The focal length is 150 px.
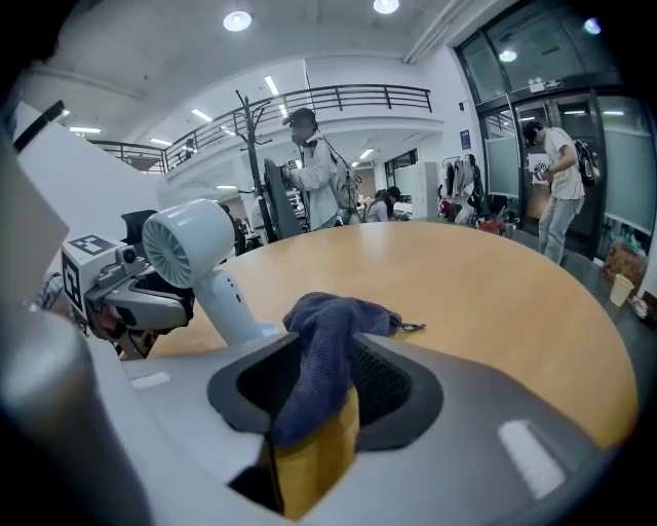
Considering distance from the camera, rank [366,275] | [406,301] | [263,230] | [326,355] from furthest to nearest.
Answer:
[263,230] → [366,275] → [406,301] → [326,355]

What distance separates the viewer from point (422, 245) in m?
0.363

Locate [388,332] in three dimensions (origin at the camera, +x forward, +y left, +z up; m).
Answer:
(0.152, -0.066, -0.079)

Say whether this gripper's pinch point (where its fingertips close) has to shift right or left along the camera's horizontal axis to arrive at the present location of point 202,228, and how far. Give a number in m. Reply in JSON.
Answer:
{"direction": "left", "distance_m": 0.088}

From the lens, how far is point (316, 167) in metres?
0.917

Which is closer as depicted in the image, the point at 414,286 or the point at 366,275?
the point at 414,286

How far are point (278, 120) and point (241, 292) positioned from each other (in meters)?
4.073

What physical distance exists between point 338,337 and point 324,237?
494mm

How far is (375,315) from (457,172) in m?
3.945

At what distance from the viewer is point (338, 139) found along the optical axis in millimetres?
3123

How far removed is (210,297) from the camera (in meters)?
0.115

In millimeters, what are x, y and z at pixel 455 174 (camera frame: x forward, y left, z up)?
(2492, -2704, 1801)

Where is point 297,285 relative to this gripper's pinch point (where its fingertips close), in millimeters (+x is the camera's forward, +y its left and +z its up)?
(193, 53, 2)

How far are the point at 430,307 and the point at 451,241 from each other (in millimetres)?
275

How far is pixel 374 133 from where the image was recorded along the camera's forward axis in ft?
9.665

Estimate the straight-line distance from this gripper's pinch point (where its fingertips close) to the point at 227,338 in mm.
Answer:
104

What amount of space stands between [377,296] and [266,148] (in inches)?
153.62

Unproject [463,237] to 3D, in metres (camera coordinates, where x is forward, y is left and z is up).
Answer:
(0.349, -0.378, 0.059)

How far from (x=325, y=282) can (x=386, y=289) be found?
0.371 feet

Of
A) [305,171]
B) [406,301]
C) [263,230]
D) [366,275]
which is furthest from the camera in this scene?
[263,230]

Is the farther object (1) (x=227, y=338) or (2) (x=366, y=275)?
(2) (x=366, y=275)

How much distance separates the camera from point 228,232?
0.383 ft

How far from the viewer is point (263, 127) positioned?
8.353 ft

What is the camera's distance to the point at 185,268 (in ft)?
0.319

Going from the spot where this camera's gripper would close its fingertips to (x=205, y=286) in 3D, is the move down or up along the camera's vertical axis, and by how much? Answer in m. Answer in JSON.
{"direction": "up", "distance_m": 0.030}

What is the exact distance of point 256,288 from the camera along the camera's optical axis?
12.45 inches
